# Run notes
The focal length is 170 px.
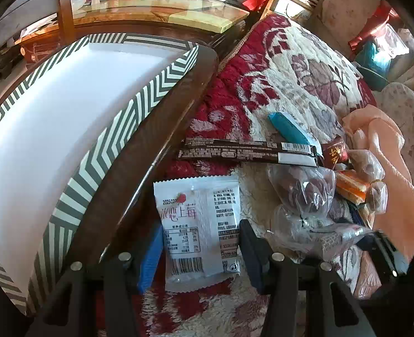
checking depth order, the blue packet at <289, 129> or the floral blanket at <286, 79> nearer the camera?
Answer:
blue packet
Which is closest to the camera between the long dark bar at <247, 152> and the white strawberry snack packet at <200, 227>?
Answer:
white strawberry snack packet
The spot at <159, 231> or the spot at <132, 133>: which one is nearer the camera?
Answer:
spot at <159, 231>
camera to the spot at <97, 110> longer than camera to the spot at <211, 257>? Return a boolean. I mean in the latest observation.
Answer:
True
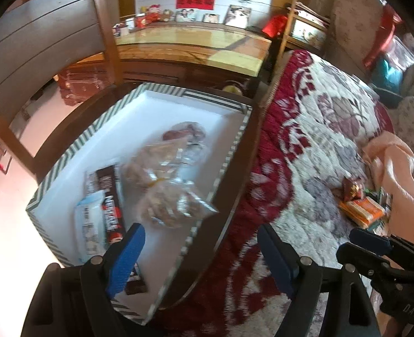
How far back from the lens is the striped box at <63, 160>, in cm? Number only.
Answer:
19.1
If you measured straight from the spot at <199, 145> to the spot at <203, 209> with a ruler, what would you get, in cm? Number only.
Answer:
8.9
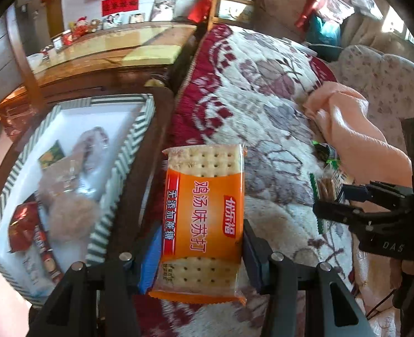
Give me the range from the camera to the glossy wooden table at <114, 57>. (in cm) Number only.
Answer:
42.2
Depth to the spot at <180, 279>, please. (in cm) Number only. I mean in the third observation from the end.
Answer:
9.8
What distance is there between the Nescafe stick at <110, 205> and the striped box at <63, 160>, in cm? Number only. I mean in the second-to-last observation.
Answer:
12.7
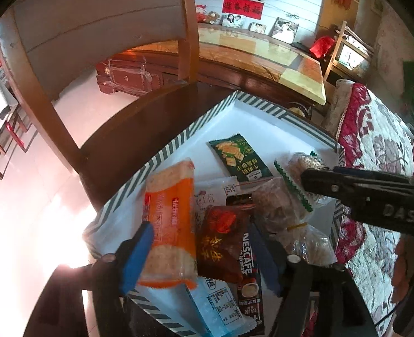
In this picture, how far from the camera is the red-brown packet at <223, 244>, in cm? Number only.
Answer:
11.9
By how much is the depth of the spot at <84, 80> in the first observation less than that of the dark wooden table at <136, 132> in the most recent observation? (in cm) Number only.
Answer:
9.5
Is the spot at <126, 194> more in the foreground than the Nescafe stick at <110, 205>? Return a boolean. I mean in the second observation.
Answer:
False
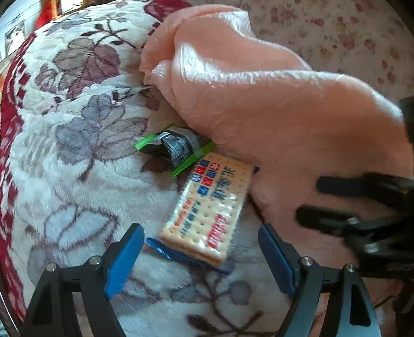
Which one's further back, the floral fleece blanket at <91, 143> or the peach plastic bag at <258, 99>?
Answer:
floral fleece blanket
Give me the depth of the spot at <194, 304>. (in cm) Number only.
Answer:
11.2
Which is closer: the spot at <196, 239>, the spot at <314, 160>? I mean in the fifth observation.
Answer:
spot at <196, 239>
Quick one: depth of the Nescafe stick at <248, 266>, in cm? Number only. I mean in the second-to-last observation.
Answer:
13.0
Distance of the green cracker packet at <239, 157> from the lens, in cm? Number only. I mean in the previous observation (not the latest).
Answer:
22.2
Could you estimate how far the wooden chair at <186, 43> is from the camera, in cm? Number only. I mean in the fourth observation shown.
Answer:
29.4
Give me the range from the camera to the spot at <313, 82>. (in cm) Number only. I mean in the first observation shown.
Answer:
34.2
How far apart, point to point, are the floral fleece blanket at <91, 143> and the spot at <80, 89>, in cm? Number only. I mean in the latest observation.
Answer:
15.1
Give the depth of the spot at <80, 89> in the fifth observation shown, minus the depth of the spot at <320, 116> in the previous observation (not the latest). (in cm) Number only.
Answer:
-89.8
